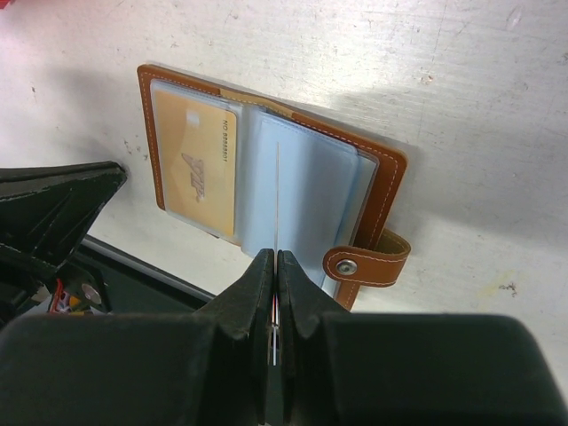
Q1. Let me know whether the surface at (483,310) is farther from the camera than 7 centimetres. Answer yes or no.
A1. yes

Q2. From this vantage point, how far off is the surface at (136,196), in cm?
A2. Depth: 27 centimetres.

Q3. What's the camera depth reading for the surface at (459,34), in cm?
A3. I'd say 12 centimetres.

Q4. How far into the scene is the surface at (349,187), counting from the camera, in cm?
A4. It's roughly 17 centimetres from the lens.

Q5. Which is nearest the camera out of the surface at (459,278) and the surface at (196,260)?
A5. That would be the surface at (459,278).

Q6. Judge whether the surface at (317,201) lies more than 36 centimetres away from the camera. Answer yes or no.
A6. no

